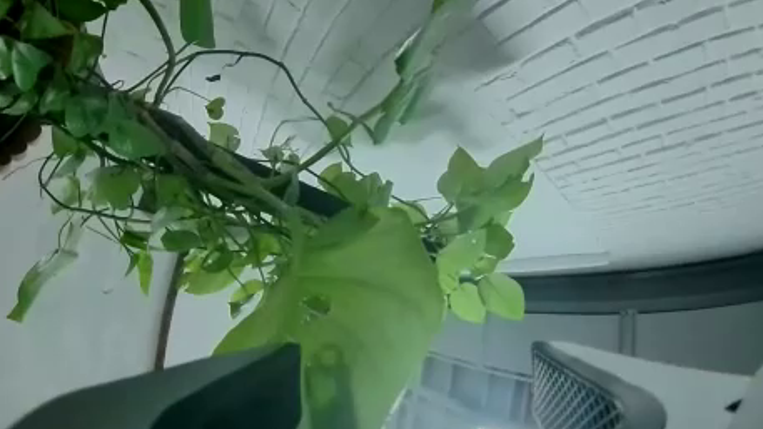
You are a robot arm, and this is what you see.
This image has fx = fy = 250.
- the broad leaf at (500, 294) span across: 12.4 cm
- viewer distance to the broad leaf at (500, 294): 69.2 cm
